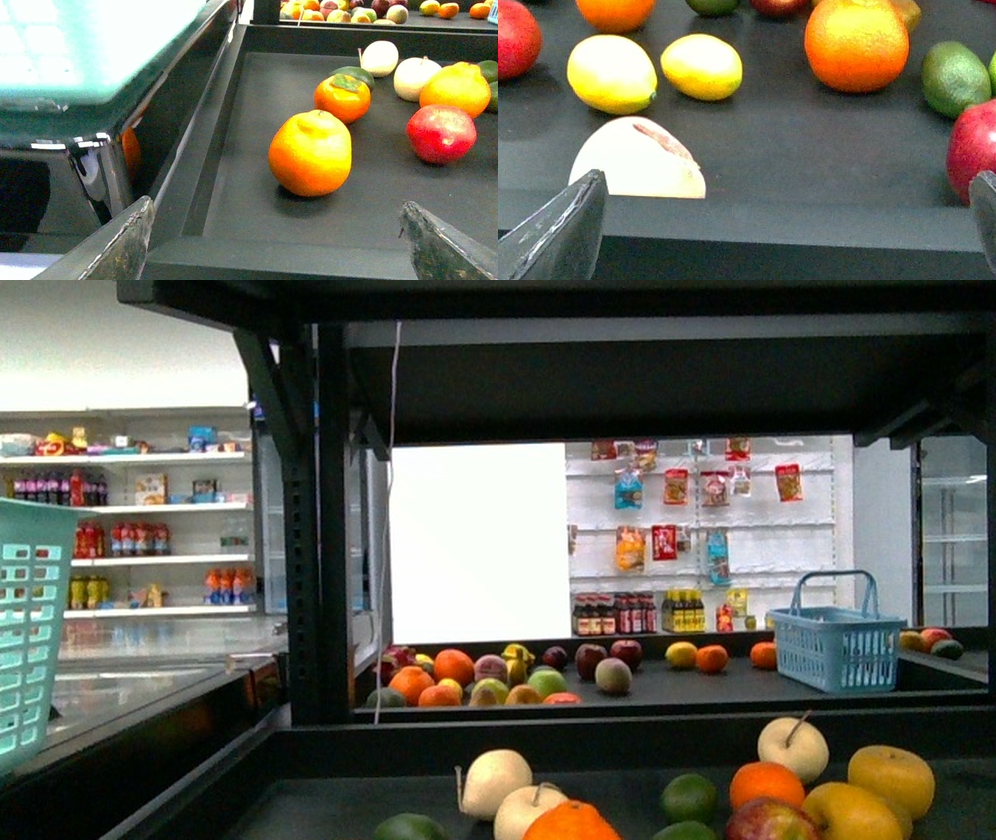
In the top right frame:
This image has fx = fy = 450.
Q: the lemon at (612, 72) less than 0.1 m from the end effector fingertips
Return a boolean.
A: false
